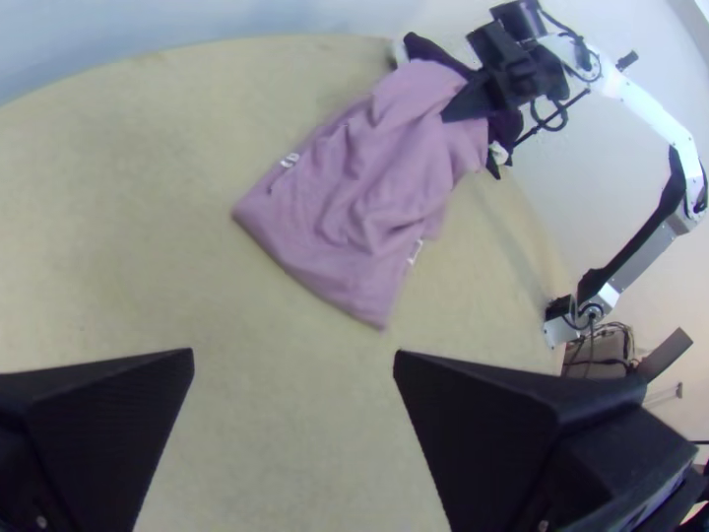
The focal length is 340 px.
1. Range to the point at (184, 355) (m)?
That's 0.092m.
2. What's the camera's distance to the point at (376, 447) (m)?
Maybe 0.269m.
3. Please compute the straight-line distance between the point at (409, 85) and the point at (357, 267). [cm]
Looks like 19.2cm.
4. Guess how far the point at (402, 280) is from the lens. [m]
Around 0.340m.
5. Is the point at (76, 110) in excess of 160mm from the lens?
Yes
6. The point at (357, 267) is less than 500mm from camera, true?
Yes
